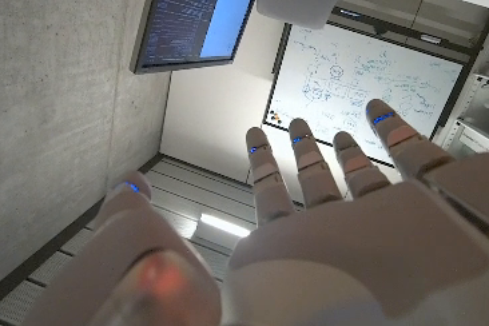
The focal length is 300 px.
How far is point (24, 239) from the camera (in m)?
1.483
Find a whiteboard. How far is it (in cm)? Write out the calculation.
Pixel: (344, 67)
Edges: (279, 68), (439, 118)
Size in pixels = √((439 - 279)² + (118 - 68)²) = 168 px
True size ≈ 114.9 cm
Distance from the camera = focal length · true size / size in pixels = 300 · 114.9 / 168 = 205.2 cm
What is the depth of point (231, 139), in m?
2.665
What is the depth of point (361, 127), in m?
2.162
